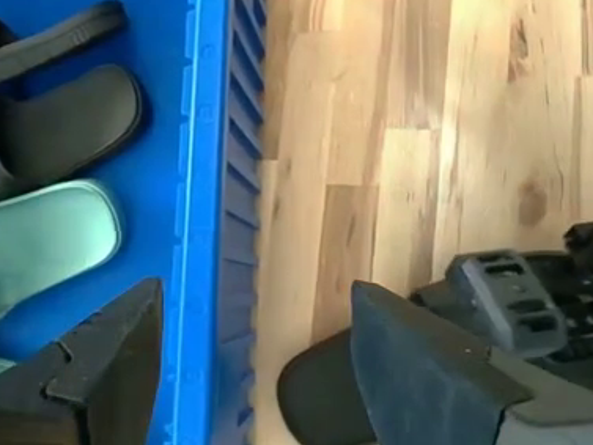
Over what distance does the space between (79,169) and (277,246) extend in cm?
19.3

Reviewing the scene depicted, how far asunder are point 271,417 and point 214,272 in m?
0.220

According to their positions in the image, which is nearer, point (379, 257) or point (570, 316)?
point (570, 316)

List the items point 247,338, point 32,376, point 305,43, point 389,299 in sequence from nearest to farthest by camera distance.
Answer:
point 32,376 < point 389,299 < point 247,338 < point 305,43

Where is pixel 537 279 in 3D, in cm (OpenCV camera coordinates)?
(11.2, 2.7, 26.0)

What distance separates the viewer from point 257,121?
43.4cm

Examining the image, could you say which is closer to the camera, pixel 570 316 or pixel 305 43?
pixel 570 316

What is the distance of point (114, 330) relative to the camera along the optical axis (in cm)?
7.6

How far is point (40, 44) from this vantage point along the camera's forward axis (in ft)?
1.272

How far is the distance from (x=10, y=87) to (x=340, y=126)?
1.038ft

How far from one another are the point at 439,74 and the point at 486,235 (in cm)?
13.5

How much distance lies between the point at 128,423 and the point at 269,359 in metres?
0.360

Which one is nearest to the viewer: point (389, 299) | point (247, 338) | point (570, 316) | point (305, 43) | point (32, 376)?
point (32, 376)

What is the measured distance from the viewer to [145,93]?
466 mm

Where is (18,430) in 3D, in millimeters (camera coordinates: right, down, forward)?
(-26, 20, 44)

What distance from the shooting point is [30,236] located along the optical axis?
1.349 ft

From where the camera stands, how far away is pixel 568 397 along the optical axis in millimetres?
66

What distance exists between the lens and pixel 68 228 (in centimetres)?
41.2

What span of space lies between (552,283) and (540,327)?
2.8cm

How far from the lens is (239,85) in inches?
14.06

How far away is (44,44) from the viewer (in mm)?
388

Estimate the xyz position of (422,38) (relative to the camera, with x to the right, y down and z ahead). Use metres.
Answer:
(0.102, -0.153, 0.440)

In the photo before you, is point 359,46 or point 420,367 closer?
point 420,367
